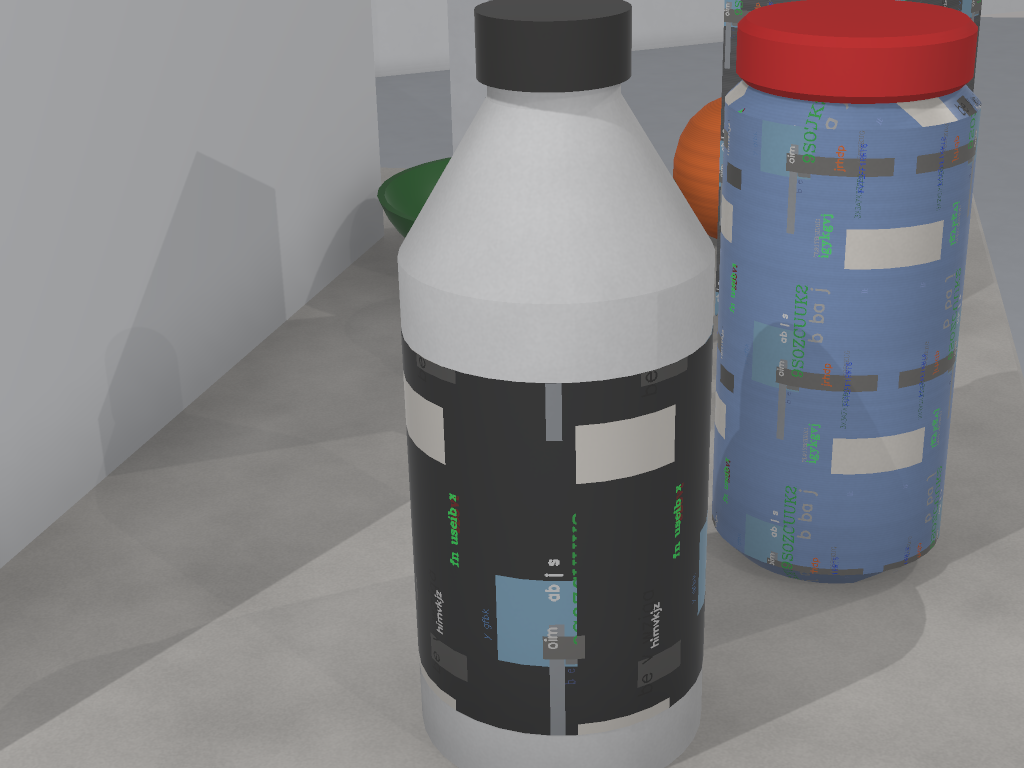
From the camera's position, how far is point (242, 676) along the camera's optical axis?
370mm

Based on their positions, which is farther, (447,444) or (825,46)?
(825,46)

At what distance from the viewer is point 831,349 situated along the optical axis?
372 millimetres

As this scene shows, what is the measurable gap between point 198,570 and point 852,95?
21.0 centimetres

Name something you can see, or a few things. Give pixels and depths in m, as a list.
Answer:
- bottle (558, 412): 0.292 m

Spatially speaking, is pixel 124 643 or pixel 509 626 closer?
pixel 509 626

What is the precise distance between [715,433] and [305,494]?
125 millimetres

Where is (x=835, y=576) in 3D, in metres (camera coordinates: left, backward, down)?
(-0.083, -0.397, 0.049)

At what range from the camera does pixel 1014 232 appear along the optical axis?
9.140 feet

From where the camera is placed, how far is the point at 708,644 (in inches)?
14.89

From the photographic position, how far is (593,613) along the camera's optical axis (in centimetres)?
31.0

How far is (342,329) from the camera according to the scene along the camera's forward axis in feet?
1.907

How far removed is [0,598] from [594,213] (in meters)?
0.211

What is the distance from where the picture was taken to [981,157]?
3258mm

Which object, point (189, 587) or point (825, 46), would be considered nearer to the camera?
point (825, 46)

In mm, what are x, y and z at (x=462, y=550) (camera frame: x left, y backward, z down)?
(10, -312, 34)

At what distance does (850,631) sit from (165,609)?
17.4 cm

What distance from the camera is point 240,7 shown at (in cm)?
53.1
